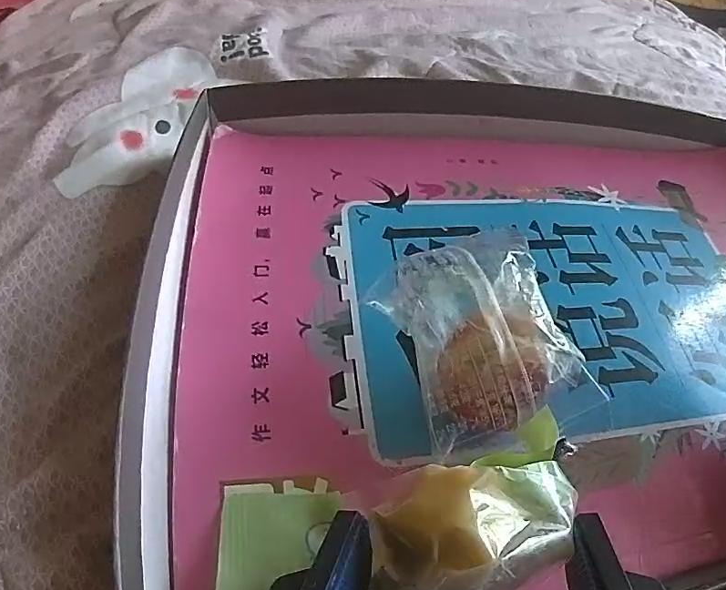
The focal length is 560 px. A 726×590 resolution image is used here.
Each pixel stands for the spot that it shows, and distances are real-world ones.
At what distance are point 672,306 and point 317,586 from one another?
0.579 ft

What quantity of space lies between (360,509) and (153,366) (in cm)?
7.1

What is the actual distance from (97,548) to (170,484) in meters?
0.028

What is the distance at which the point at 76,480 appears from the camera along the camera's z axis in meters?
0.138

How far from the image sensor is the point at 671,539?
13.1cm

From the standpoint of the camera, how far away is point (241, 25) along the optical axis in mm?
380

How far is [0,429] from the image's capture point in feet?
0.482

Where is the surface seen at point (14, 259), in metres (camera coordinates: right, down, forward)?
(-0.140, -0.019, 0.193)

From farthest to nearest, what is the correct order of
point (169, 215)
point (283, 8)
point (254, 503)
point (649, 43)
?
point (649, 43), point (283, 8), point (169, 215), point (254, 503)

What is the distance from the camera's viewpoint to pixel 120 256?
0.655 feet

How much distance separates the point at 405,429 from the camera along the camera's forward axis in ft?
0.517

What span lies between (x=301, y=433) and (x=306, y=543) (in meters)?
0.034

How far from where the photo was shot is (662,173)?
26.3 cm

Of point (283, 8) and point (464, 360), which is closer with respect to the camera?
point (464, 360)

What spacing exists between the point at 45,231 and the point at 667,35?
2.152ft

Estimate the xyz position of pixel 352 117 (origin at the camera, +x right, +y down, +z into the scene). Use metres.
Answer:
(-0.007, -0.083, 0.256)

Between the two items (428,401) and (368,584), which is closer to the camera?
(368,584)

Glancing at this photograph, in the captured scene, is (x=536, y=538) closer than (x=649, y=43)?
Yes

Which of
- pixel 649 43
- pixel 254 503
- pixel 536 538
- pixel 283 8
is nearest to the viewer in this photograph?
pixel 536 538

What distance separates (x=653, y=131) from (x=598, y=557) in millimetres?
258

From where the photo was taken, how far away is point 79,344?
17.1 cm

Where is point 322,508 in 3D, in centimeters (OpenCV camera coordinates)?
(-1.2, 5.4, 13.8)

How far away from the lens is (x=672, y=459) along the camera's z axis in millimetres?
149
